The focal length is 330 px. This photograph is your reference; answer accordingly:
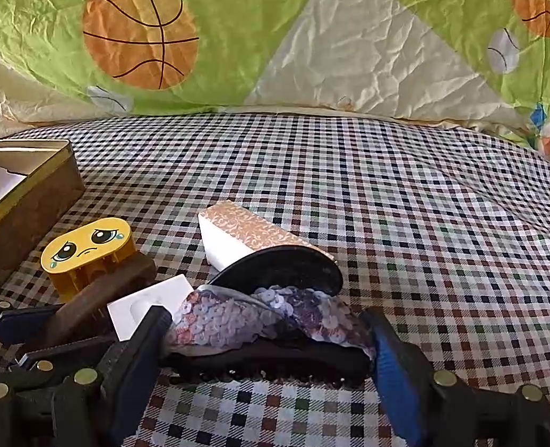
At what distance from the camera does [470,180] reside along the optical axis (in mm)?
302

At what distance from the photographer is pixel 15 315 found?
0.388 ft

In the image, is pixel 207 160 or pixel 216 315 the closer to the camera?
pixel 216 315

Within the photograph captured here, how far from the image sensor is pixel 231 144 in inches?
13.50

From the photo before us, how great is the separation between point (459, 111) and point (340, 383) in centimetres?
42.4

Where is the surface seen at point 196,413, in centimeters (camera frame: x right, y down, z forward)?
(-3.5, 8.7, 12.8)

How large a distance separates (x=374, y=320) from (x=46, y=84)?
19.94 inches

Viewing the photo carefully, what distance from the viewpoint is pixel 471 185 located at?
11.65 inches

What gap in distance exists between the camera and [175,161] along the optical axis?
0.316m

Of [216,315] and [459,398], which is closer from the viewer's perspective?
[459,398]

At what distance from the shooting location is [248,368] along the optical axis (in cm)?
9.3

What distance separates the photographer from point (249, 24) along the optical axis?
1.059 feet

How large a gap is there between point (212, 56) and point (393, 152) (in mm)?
235

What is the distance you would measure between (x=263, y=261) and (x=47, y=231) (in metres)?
0.222

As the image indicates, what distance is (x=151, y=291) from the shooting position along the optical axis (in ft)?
0.523

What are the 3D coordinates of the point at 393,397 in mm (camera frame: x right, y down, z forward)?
(34, 49, 78)

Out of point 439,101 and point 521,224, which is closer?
point 521,224

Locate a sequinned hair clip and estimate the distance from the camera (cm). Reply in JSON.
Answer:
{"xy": [265, 319], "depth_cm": 9.7}
